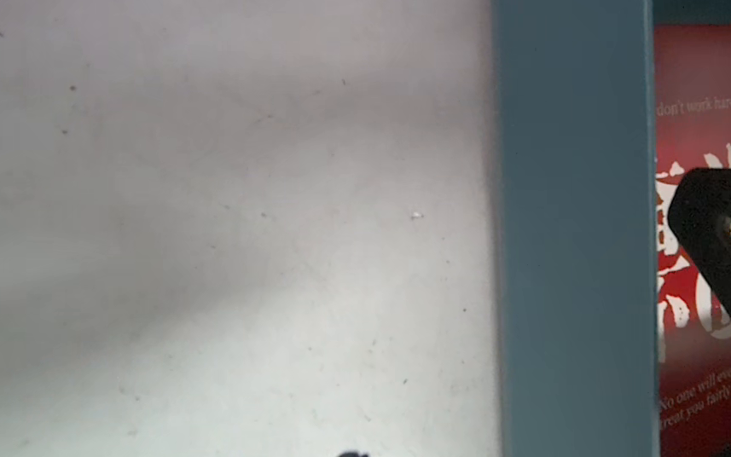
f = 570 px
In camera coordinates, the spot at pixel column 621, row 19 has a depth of 8.8 cm.
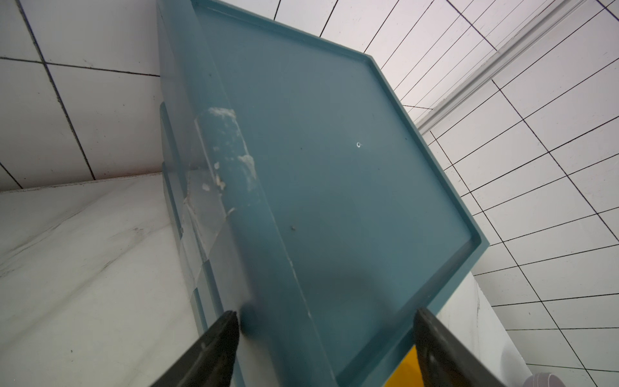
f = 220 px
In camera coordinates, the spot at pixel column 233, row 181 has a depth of 8.1 cm.
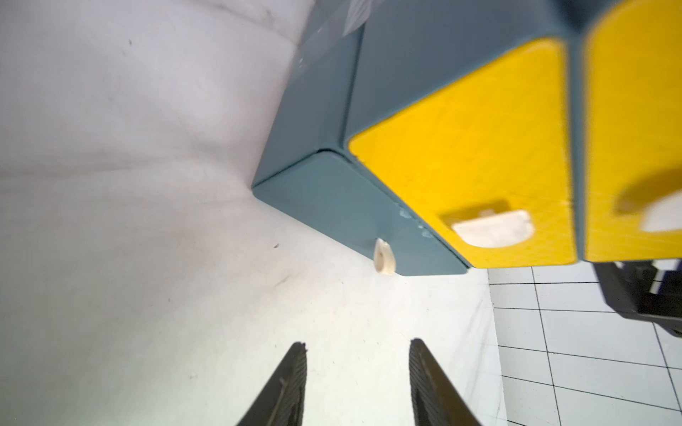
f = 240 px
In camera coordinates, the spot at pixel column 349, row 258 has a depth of 20.3 cm.
